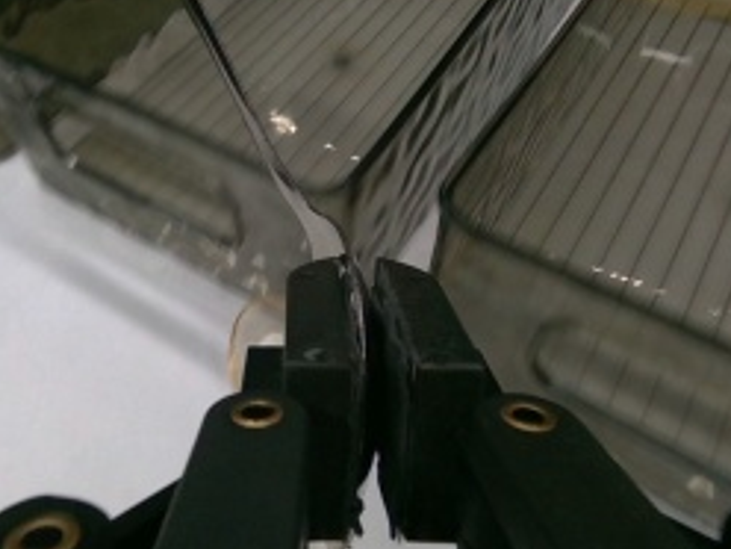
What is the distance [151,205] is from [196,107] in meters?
0.086

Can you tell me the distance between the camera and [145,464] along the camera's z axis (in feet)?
0.630

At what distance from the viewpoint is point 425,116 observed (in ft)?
0.614

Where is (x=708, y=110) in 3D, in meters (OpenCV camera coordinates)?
(0.142, -0.069, 0.284)

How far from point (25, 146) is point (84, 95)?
70 millimetres

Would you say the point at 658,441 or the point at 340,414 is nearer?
the point at 340,414

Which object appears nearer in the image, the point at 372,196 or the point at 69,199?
the point at 372,196

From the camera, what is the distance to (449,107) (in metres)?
0.206

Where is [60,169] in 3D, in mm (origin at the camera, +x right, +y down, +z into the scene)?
(-116, -40, 230)

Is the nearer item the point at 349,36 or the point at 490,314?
the point at 490,314

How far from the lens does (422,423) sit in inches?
2.93

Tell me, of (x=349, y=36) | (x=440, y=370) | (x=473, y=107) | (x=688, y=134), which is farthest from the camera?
(x=349, y=36)

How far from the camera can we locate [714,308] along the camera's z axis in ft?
0.752

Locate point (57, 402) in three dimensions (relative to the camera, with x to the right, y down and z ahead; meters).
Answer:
(-0.102, 0.042, 0.202)

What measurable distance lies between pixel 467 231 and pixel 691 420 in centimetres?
6.8

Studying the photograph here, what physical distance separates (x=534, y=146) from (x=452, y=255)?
0.109m

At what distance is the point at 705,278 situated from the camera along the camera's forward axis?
23.6cm

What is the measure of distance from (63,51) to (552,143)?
0.686 feet

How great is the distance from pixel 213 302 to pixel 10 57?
0.336ft

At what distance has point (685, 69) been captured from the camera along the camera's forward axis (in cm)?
29.9

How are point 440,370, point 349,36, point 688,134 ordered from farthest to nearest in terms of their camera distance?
point 349,36 → point 688,134 → point 440,370

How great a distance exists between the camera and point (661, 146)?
0.890 feet

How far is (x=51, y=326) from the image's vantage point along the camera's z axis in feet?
0.712
